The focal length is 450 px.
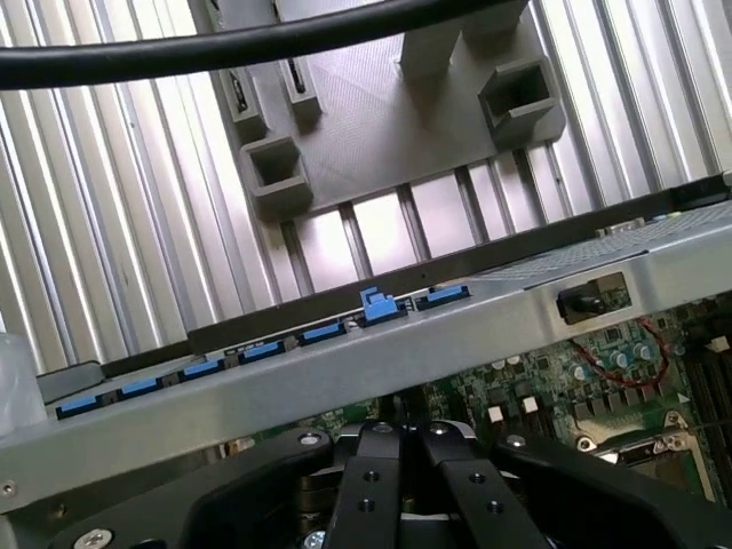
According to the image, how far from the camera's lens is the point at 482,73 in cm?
30.0

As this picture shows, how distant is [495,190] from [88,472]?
0.889 ft

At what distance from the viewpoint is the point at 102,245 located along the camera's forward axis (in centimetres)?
30.7

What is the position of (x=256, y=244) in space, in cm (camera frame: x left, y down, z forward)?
(7.3, -2.4, 30.5)

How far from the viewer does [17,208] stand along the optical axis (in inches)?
12.12

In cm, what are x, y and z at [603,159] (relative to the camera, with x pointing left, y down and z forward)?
(-16.3, -8.2, 30.6)

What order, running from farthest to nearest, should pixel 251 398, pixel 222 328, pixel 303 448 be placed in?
pixel 222 328 → pixel 251 398 → pixel 303 448

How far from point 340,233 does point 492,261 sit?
10.2cm

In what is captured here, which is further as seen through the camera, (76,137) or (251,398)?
(76,137)

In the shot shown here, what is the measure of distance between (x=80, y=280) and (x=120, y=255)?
33mm

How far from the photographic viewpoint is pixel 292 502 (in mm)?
101

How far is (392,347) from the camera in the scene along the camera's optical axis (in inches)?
4.88

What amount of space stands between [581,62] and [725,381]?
0.751 ft

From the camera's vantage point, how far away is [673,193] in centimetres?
28.4

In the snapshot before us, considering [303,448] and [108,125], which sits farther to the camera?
[108,125]

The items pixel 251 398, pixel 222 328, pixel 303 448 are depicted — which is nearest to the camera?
pixel 303 448

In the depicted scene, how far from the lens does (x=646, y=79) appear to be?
307 mm

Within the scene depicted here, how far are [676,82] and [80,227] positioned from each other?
423 millimetres

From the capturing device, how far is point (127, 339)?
1.000 feet

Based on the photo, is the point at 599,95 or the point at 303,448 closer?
the point at 303,448

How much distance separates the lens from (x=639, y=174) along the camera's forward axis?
30.5cm

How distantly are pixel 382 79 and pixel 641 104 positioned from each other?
7.06 inches

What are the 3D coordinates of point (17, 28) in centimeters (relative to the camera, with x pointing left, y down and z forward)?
(24.1, -17.4, 30.9)
